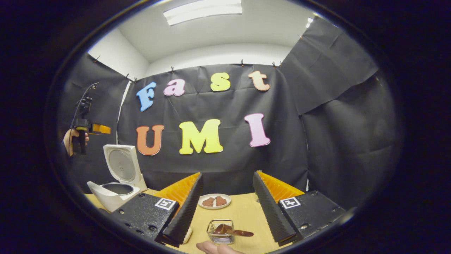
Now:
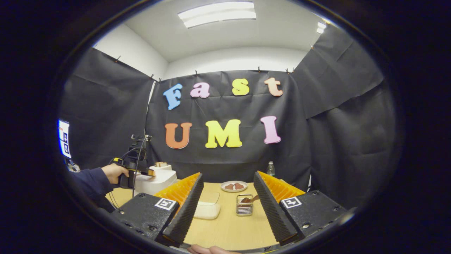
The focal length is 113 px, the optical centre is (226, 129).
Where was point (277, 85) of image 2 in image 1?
[263, 79]
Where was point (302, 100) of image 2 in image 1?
[292, 94]
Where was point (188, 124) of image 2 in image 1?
[160, 126]
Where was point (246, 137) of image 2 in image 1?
[227, 140]
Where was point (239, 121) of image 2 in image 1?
[218, 121]
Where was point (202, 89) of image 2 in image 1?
[177, 86]
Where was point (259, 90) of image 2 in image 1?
[242, 85]
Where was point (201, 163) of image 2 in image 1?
[176, 172]
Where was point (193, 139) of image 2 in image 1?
[166, 144]
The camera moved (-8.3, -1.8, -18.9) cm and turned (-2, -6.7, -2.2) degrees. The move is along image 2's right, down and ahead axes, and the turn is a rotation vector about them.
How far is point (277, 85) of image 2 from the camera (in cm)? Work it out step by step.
Match in image 1: (263, 79)
Lens distortion: too large to triangulate
Estimated depth ≈ 113.4 cm
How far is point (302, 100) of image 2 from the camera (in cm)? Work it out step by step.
Match in image 1: (292, 94)
Lens distortion: too large to triangulate
Estimated depth ≈ 99.9 cm
